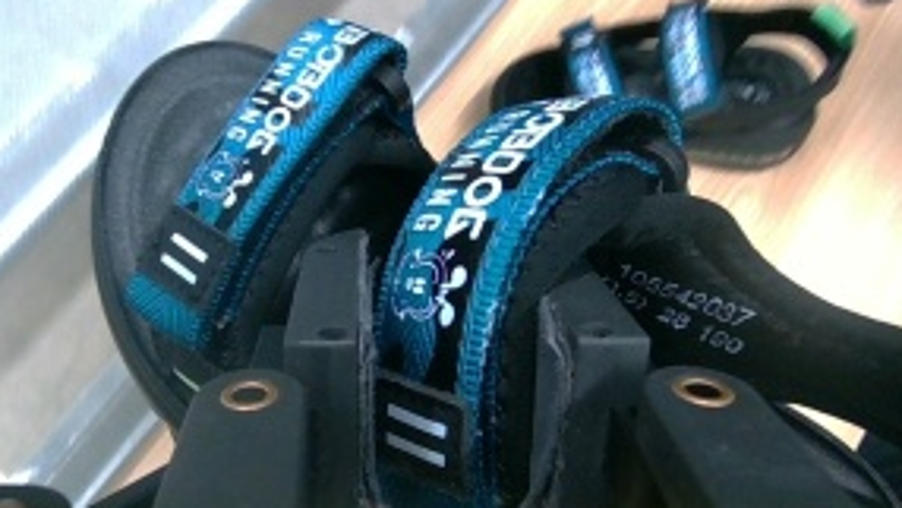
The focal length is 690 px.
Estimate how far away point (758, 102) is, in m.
0.349
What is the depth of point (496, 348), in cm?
9.2
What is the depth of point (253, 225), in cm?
11.9
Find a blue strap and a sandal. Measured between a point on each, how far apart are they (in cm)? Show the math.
Blue strap: pixel (307, 105), depth ≈ 12.3 cm
Sandal: pixel (758, 127), depth ≈ 36.2 cm
Difference across the image ≈ 22.0 cm
Depth difference = 36.2 − 12.3 = 23.9 cm
Total distance = √(difference across the image² + depth difference²) = √(22.0² + 23.9²) = 32.5 cm
